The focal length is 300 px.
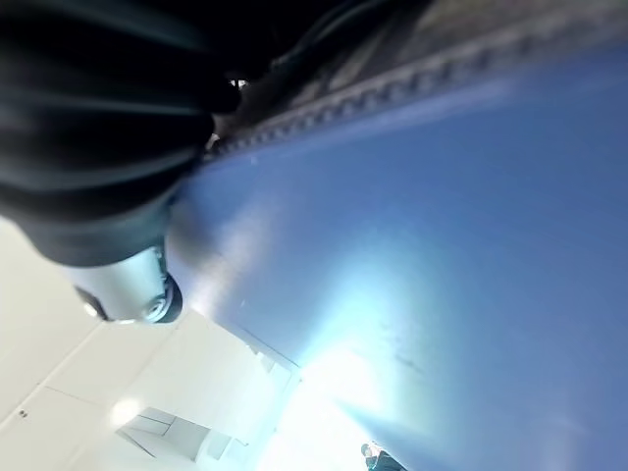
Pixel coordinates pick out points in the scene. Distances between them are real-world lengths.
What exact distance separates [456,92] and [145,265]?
9.4cm

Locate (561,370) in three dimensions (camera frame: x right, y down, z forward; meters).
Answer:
(0.059, 0.028, 0.068)

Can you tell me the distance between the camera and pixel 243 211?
0.270 ft

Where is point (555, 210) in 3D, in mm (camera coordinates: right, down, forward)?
(42, -6, 49)

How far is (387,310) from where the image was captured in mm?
83

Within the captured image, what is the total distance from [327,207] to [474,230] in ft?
0.100

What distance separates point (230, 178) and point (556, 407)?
10.5 centimetres

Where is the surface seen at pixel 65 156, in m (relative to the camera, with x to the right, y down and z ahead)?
(-0.051, -0.019, 0.063)

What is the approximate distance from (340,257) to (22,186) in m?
0.077

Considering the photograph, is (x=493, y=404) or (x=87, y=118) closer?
(x=87, y=118)

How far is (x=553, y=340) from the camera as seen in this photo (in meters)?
0.064

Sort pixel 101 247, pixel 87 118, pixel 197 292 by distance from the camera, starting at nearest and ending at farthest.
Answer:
pixel 87 118 → pixel 101 247 → pixel 197 292

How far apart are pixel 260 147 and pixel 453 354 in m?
0.074

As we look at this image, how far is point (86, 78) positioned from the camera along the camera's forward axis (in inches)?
2.13

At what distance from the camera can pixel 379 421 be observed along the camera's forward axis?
0.127 m

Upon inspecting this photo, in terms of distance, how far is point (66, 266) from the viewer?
85 millimetres

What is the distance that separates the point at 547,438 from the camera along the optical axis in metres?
0.088

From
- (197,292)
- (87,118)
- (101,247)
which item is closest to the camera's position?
(87,118)

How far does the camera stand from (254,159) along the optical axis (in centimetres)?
6.9

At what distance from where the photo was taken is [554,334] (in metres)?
0.063

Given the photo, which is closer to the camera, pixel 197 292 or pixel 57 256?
pixel 57 256

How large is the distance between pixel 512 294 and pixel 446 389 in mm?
46

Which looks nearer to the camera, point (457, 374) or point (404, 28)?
point (404, 28)
